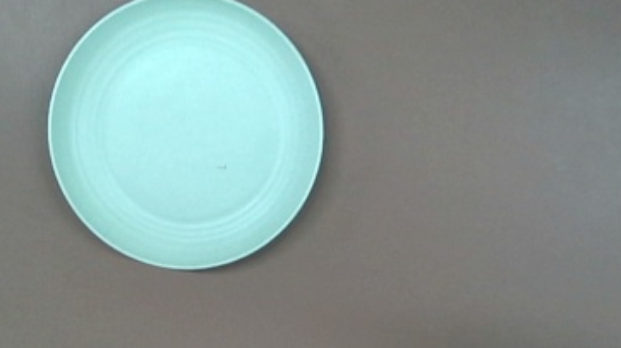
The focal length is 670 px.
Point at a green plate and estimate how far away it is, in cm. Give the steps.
Pixel: (184, 132)
Edges: (48, 131), (323, 131)
Apparent size = 323 − 48 = 275 px
Actual size ≈ 22.8 cm
Distance from the camera = focal length × actual size / apparent size = 670 × 22.8 / 275 = 55.5 cm
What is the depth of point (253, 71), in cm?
55.6
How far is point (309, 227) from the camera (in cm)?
57.7
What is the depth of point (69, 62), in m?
0.54
